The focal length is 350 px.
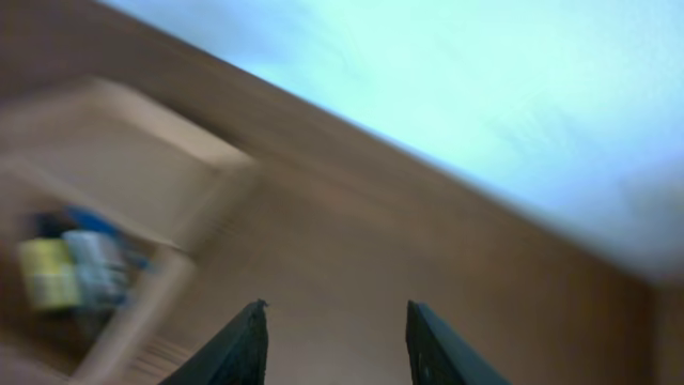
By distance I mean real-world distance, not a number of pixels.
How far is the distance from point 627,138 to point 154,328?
60.7 centimetres

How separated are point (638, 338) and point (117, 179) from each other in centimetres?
79.4

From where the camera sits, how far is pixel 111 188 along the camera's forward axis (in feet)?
1.143

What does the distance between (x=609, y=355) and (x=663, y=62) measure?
1.477ft

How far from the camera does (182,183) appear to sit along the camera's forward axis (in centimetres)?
39.5

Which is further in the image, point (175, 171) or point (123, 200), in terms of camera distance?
point (175, 171)

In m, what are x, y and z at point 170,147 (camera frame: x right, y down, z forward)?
(-0.207, -0.054, 0.425)

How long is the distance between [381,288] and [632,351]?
44.0 cm

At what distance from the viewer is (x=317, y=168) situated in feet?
1.672

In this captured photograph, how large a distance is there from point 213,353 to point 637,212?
682 mm

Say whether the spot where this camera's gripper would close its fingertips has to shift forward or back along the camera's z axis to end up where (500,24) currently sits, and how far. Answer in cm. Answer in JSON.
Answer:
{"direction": "forward", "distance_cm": 25.3}

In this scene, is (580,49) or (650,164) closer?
(580,49)

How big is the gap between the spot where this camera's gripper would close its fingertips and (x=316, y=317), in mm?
369

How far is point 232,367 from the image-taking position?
6.5 cm

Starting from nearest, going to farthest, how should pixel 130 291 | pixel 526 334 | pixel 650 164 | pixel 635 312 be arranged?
pixel 130 291, pixel 650 164, pixel 526 334, pixel 635 312

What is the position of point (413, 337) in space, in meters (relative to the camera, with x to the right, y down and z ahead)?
(0.019, 0.037, 0.087)

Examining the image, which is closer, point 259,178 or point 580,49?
point 580,49

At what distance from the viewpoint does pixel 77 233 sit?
382 mm

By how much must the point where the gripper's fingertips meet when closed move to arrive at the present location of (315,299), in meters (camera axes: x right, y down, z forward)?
(-0.030, 0.105, 0.353)

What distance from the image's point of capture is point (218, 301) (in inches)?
16.41

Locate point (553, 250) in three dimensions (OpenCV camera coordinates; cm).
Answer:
(35.8, 9.9, 57.5)

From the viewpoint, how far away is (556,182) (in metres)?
0.538

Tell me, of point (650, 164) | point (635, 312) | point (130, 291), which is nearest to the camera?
point (130, 291)

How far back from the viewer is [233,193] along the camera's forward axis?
0.464 m

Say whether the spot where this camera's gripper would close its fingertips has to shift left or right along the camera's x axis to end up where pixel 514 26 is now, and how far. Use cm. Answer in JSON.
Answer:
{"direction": "right", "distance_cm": 17.6}

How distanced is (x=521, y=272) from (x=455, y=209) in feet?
0.468

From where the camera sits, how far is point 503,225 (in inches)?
22.26
